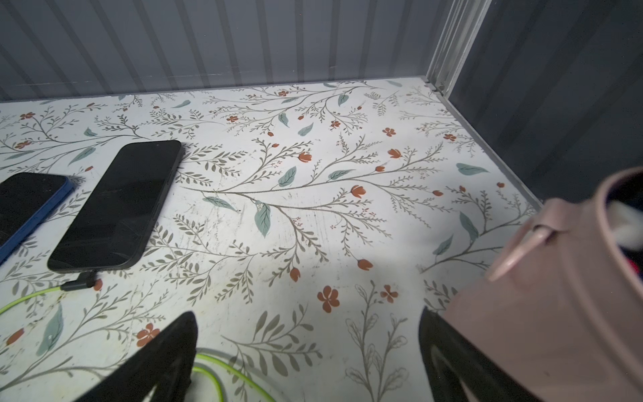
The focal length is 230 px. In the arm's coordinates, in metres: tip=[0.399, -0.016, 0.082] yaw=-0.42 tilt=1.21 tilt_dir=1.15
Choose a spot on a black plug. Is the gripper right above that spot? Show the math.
Black plug: pixel (78, 281)
Where the gripper would land: (311, 359)
Gap right in the image ≈ -0.179 m
Gap up in the image ≈ 0.044 m
Image right, in the arm's axes = (cos(yaw), sin(yaw)) = (cos(-0.42), sin(-0.42)) = (0.913, -0.408)
Image up, in the arm's axes = (-sin(yaw), cos(yaw)) = (0.408, 0.913)
Move = gap right × image right + gap up × image up = -0.179 × (0.913, -0.408) + 0.044 × (0.408, 0.913) = (-0.145, 0.113) m
Goal = tip + move = (0.399, -0.016) + (-0.145, 0.113) = (0.254, 0.097) m
Distance to move = √((-0.145)² + 0.113²) = 0.184 m
Lined up (within 0.02 m)? 0.184 ≥ 0.02, so no
